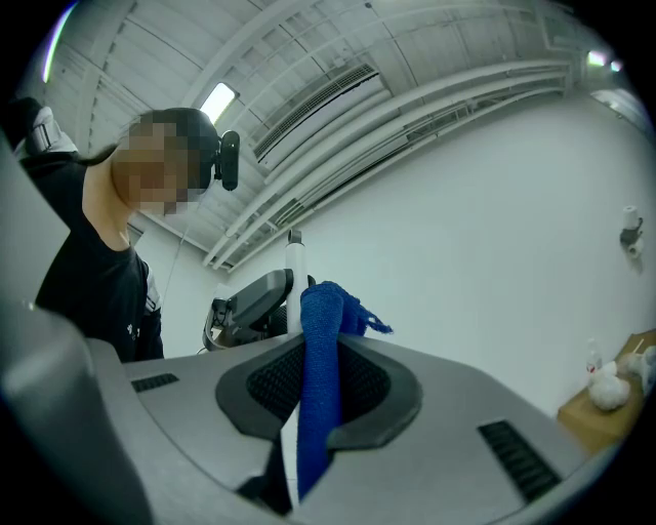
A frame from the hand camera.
1. What depth would a depth sensor at the camera report for the cloth at 321,348? Tell me briefly.
Roughly 9.0 cm.
2. How far is pixel 432,155 to the cloth at 321,348? Tell me briefly.
Looks like 164.3 cm.
3. So how far away from us is pixel 191,337 in this picture? Tell me briefly.
About 157.6 cm.
4. Distance of pixel 432,155 from the lens? Tell me briefly.
104.4 cm, roughly.
5. Please report the distance between the lens and pixel 393,237. Tell me briefly.
Approximately 96.2 cm.
6. How much further from the lens than pixel 304,161 is pixel 236,195? Tell me briefly.
Something like 51.7 cm.
7. Depth of pixel 284,163 from the viewer? Tell me briefly.
Approximately 127.9 cm.
8. What's the distance to pixel 245,126 from the camera position? Tell me briefly.
Roughly 113.5 cm.
